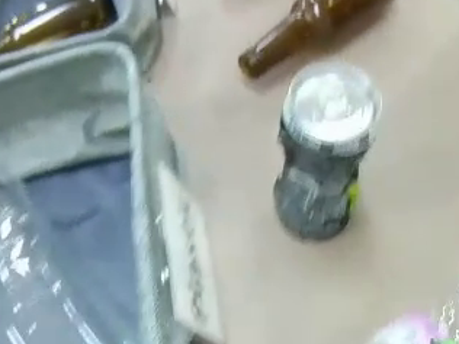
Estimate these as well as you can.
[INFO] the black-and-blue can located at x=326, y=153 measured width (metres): 0.049
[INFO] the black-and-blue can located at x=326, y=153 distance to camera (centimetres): 28.7
